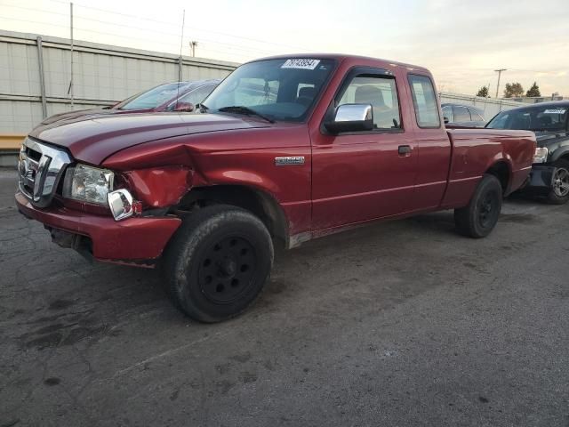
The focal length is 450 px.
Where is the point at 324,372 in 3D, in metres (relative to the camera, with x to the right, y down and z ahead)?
(0.23, 0.91, 2.57)

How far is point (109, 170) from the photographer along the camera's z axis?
8.43 feet

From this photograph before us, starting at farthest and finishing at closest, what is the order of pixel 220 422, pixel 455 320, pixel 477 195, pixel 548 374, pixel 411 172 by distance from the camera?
pixel 477 195 → pixel 411 172 → pixel 455 320 → pixel 548 374 → pixel 220 422

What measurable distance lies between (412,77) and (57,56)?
9726mm

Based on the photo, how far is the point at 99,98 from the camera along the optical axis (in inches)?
465

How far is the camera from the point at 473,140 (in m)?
4.89

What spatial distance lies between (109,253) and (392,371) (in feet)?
5.82

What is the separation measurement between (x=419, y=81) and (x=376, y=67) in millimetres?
729

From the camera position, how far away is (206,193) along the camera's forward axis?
308 centimetres

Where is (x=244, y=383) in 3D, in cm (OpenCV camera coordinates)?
(-22, 93, 245)

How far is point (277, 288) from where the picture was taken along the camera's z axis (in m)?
3.71

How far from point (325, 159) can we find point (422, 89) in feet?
5.70

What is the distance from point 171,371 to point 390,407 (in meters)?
1.21

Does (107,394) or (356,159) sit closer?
(107,394)

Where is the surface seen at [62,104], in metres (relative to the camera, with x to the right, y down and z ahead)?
(-5.57, -2.73, 11.27)

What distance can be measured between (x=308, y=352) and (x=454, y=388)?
852mm

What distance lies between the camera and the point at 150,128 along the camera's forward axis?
2879mm

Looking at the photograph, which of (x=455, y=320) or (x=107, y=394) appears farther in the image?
(x=455, y=320)

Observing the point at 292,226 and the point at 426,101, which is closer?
the point at 292,226

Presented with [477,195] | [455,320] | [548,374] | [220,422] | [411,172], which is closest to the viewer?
[220,422]

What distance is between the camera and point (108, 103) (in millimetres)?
11914

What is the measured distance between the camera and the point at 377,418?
87.4 inches

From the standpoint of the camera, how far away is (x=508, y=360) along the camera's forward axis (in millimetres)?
2750
